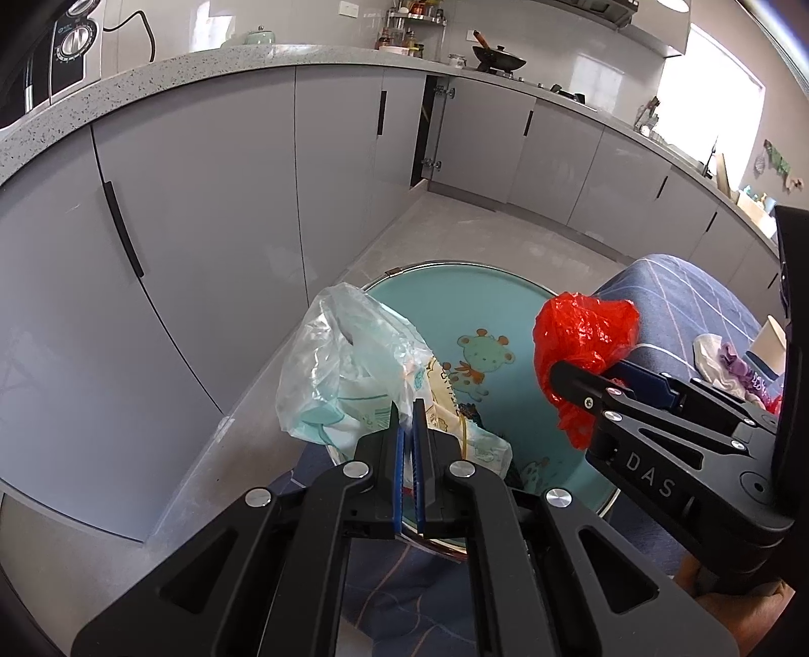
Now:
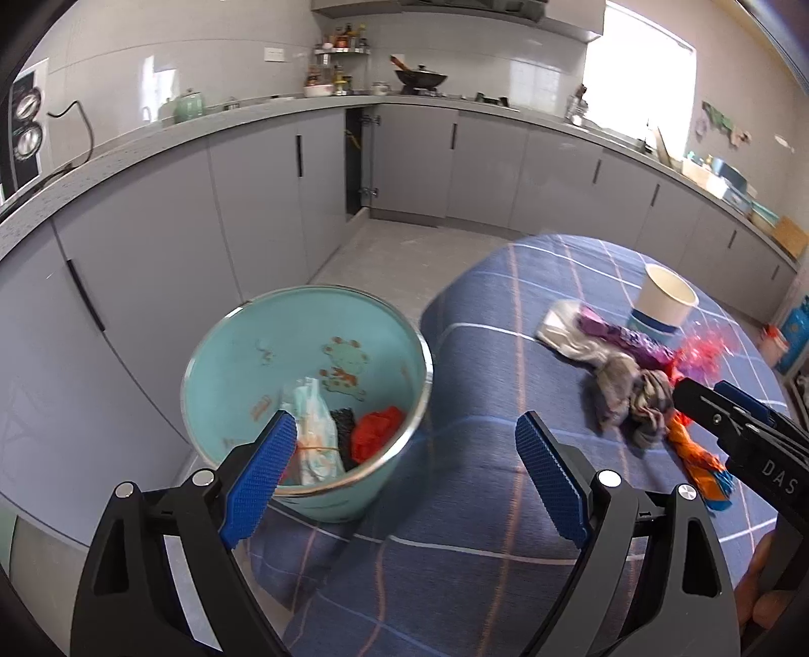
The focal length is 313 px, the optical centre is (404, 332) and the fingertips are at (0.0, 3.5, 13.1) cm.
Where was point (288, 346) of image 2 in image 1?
[423, 332]
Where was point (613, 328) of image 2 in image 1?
[750, 371]
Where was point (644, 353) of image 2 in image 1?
[758, 395]
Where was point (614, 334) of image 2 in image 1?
[749, 376]
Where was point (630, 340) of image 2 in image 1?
[756, 383]
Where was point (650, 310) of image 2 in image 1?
[765, 356]
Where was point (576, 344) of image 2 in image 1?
[724, 381]
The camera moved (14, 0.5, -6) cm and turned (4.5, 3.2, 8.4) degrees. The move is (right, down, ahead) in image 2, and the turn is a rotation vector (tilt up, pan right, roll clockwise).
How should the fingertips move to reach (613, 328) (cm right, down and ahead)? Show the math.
Match in image 1: (750, 371)
Lens distortion: too large to triangulate
Estimated depth ~ 22.5 cm
Right of the camera ~ 17.9 cm
Down from the camera ~ -0.4 cm
Offset = (right, down, depth) - fingertips = (17.9, -0.4, 22.5) - (0.0, 3.5, 13.1) = (17.9, -3.9, 9.4) cm
Between the fingers? no
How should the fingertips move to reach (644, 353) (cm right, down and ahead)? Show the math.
Match in image 1: (758, 395)
Lens distortion: too large to triangulate
Estimated depth ~ 22.7 cm
Right of the camera ~ 22.2 cm
Down from the camera ~ 1.9 cm
Offset = (right, down, depth) - fingertips = (22.2, 1.9, 22.7) - (0.0, 3.5, 13.1) = (22.2, -1.6, 9.6) cm
Between the fingers? no
